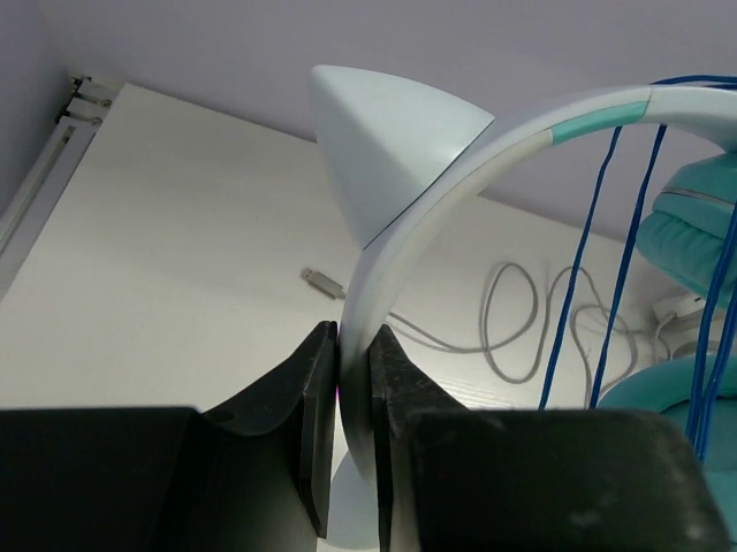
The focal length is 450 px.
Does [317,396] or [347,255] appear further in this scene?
[347,255]

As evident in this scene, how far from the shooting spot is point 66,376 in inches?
16.31

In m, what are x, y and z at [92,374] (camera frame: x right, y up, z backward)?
(-0.263, -0.087, -0.421)

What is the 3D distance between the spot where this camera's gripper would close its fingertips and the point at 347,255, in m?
0.39

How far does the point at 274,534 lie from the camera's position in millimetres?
66

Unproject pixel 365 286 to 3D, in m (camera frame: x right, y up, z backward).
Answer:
(-0.002, -0.001, -0.115)

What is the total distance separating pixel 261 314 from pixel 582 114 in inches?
16.65

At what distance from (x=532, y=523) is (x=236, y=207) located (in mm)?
530

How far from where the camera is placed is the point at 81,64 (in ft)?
1.76

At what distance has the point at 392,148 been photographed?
10.7cm

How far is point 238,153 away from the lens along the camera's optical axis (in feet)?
1.80

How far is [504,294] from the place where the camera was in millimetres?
573

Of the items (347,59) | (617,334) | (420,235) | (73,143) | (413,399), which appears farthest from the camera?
(617,334)

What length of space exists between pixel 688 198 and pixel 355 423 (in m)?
0.11

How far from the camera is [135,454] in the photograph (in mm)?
32

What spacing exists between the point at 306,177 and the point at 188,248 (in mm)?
168

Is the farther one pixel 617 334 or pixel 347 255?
pixel 617 334

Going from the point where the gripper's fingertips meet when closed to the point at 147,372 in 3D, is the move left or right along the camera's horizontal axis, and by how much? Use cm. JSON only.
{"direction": "left", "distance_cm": 21.1}

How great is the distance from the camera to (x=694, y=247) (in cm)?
12.1

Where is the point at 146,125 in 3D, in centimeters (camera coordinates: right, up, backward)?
(-26.7, 18.6, -52.9)

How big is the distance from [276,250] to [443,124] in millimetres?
425

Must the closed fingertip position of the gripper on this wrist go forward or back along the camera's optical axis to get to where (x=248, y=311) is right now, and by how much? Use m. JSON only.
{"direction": "forward", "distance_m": 0.332}

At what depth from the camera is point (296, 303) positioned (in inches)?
19.61

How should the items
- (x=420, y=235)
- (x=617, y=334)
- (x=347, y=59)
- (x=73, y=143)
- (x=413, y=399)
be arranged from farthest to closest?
(x=617, y=334) > (x=73, y=143) > (x=347, y=59) > (x=420, y=235) > (x=413, y=399)

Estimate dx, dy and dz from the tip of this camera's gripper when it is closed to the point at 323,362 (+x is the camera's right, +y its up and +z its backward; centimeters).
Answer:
(-0.6, -0.3, 4.3)

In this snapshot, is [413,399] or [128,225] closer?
[413,399]

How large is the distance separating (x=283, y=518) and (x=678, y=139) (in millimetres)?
581
